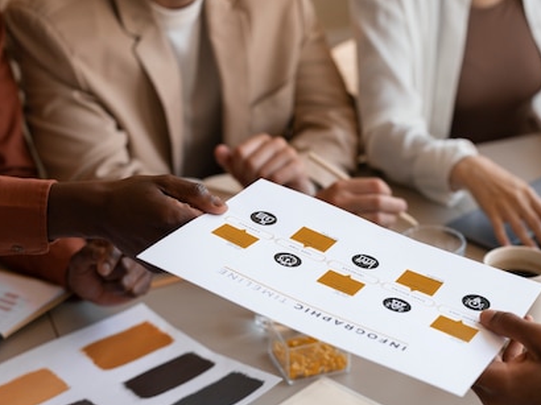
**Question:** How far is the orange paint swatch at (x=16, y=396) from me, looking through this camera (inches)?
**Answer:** About 50.9 in from the camera.

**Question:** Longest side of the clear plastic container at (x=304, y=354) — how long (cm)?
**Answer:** About 7.9 cm, I think.

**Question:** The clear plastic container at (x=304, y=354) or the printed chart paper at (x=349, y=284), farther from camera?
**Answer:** It's the clear plastic container.

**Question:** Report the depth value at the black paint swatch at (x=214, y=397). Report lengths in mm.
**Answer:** Close to 1270 mm.

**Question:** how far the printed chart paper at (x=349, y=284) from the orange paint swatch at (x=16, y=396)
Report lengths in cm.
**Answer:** That's roughly 36.3 cm.

